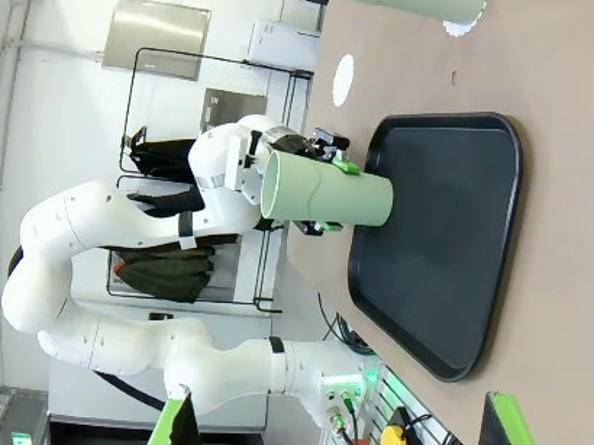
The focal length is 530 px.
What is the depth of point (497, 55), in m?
0.48
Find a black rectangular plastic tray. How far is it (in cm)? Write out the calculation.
Pixel: (426, 268)
Endpoints: (412, 354), (453, 114)
Apparent size = sqrt((453 - 412)**2 + (354 - 114)**2) = 243 px
Actual size ~ 26.5 cm
Depth = focal length * actual size / apparent size = 530 * 26.5 / 243 = 57.8 cm
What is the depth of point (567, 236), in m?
0.38
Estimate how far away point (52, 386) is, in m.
4.14
